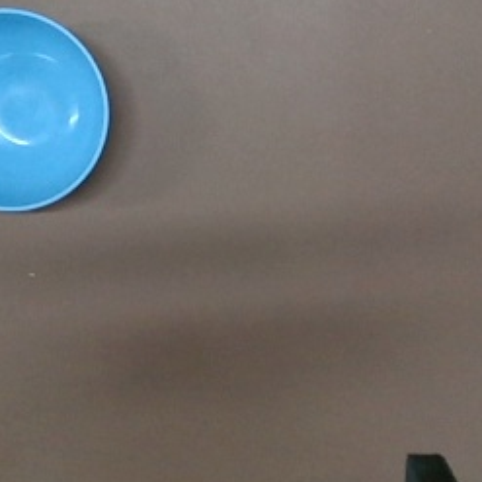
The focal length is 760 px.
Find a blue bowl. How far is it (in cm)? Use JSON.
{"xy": [6, 106], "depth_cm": 53.5}
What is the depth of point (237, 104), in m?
0.551
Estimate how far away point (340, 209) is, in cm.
56.2
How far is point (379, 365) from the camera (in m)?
0.578
